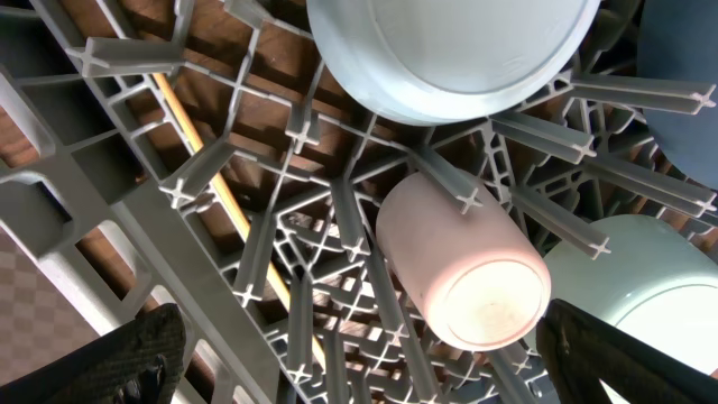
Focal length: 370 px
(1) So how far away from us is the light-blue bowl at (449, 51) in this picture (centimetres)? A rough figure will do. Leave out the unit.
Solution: 13
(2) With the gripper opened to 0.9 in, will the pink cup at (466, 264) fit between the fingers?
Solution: nope
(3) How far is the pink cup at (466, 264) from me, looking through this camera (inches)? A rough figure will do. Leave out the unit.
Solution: 6
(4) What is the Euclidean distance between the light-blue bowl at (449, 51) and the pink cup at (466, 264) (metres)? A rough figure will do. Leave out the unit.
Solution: 0.08
